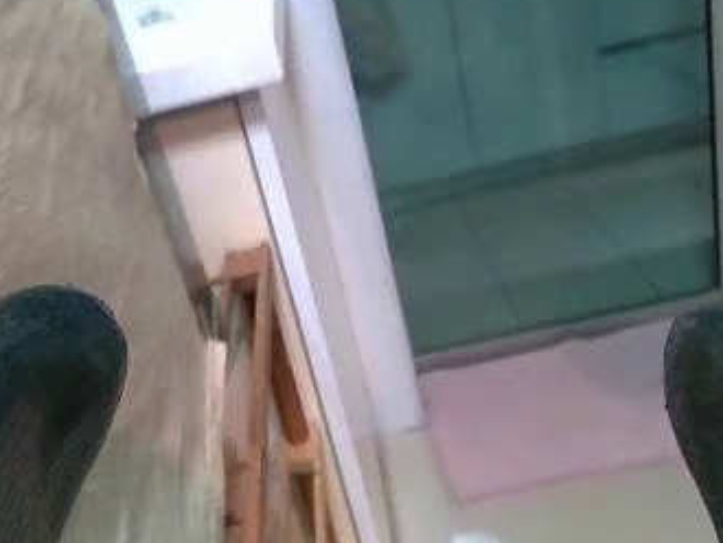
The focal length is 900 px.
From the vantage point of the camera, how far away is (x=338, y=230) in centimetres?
117.0

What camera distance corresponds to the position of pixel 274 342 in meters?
0.72

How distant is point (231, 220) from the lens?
69.6cm

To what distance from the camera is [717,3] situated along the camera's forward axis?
1.23 m

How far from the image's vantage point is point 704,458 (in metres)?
0.10

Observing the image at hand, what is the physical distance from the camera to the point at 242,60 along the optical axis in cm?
63.5

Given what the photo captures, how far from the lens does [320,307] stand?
747 millimetres

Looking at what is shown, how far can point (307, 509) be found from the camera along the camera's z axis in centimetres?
77.5
